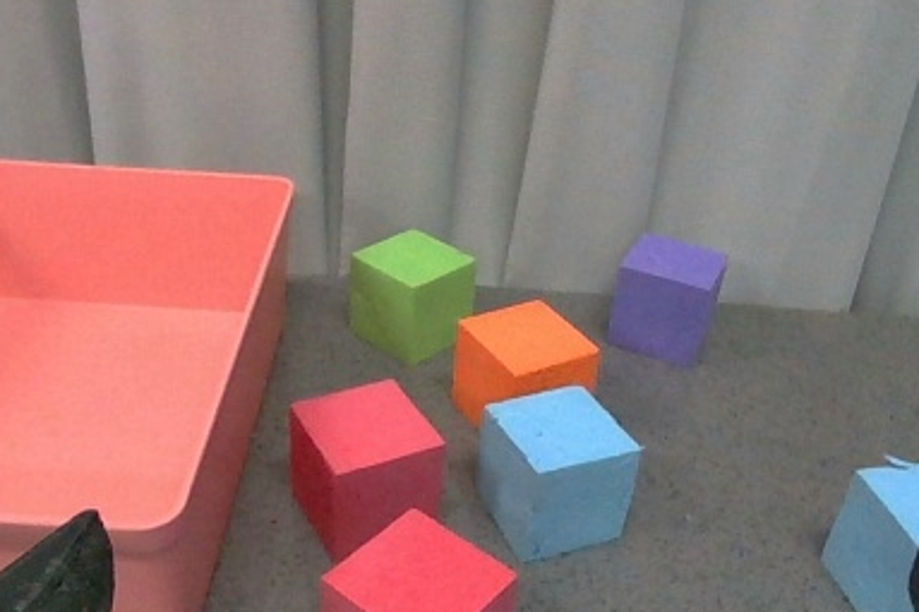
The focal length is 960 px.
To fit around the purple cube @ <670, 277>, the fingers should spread 2.5 inches.
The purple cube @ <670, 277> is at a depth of 24.9 inches.
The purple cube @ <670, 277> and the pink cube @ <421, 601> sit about 13.1 inches from each other.
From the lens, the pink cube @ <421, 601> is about 15.3 inches away.
